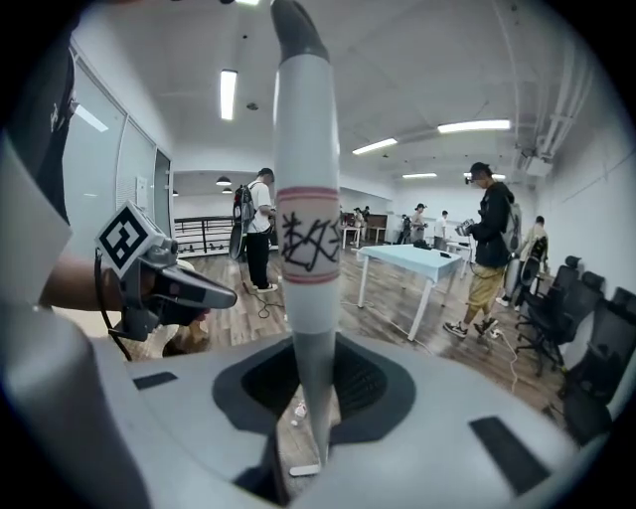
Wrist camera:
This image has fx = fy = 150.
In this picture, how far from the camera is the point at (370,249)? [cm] 154.9 cm.
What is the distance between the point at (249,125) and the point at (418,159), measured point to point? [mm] 5222 mm.
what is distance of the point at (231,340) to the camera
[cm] 112.1 cm.
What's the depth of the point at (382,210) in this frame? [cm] 624.9 cm.
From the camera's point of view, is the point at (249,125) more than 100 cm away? Yes.
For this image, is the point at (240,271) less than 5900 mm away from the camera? Yes.
